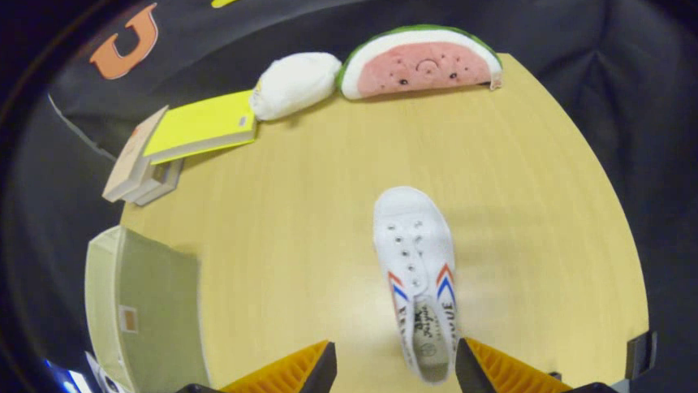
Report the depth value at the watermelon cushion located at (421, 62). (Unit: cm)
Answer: 35.1 centimeters
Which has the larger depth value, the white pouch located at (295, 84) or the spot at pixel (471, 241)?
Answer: The white pouch located at (295, 84)
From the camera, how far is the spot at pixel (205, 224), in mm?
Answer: 420 millimeters
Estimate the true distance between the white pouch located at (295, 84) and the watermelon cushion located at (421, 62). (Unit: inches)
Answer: 8.3 inches
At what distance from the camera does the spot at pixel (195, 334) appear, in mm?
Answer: 305 millimeters
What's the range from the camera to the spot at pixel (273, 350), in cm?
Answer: 26.2 centimeters
